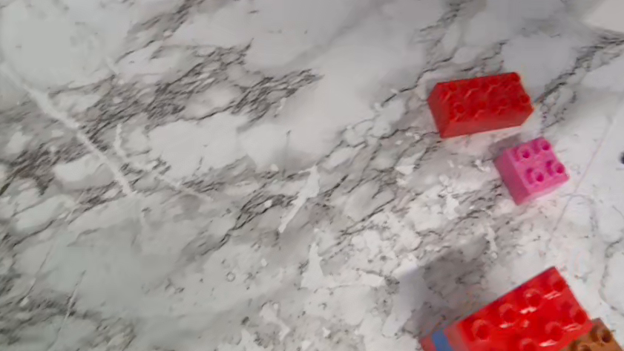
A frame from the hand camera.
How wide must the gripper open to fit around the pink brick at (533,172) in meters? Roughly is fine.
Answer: 0.04
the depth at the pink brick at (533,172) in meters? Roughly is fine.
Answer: 0.30
